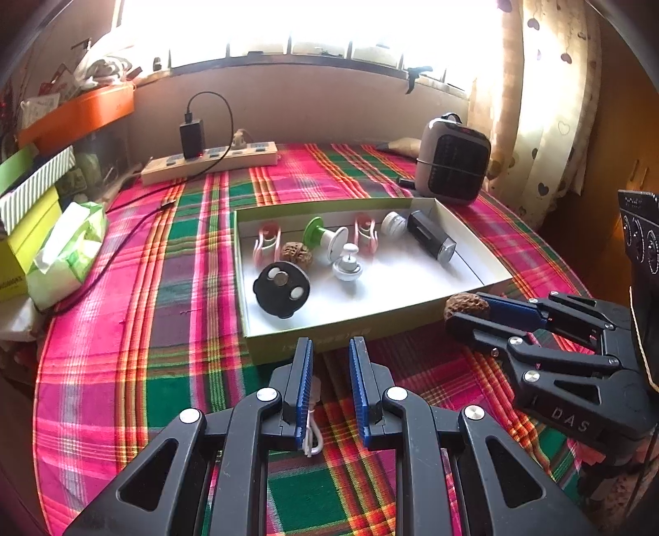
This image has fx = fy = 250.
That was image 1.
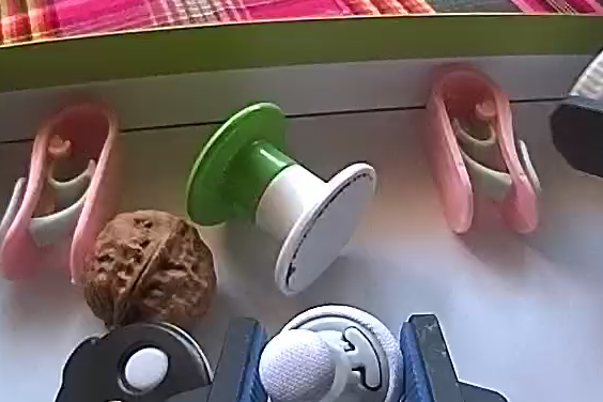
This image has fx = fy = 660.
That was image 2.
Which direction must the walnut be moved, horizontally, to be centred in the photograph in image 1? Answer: Left
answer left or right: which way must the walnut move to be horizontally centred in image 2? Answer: Right
